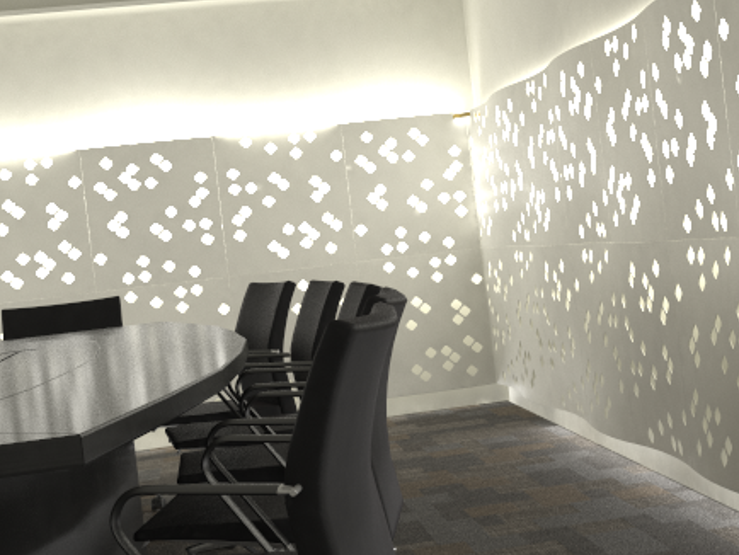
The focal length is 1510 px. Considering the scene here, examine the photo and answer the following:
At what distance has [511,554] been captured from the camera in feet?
12.9

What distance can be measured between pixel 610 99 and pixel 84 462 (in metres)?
3.04

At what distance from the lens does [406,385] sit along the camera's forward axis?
7.12m

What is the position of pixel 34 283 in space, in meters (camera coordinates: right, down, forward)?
(-1.49, 0.02, 6.94)

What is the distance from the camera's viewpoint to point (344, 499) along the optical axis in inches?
82.7

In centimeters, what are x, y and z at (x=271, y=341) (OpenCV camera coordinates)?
(-30, 20, 478)

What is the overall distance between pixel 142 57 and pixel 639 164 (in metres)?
3.39

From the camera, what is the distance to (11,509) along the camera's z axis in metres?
2.50

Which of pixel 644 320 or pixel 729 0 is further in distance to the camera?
pixel 644 320

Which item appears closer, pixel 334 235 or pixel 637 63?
pixel 637 63

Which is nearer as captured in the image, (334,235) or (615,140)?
(615,140)

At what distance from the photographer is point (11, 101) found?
7078 millimetres

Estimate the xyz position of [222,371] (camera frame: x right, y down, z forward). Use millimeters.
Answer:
(-263, 170, 2763)

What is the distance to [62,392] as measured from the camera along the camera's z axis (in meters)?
2.63

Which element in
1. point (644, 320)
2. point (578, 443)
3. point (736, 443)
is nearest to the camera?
point (736, 443)

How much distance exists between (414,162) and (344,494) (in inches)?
201

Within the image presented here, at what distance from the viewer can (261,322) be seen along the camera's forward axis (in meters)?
4.99

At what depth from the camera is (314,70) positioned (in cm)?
722

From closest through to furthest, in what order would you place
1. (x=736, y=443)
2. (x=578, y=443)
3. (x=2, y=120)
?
(x=736, y=443) → (x=578, y=443) → (x=2, y=120)

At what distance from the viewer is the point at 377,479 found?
8.98ft

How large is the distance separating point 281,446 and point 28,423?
153 centimetres

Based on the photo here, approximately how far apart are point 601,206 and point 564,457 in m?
1.00

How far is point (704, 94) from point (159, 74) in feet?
12.7
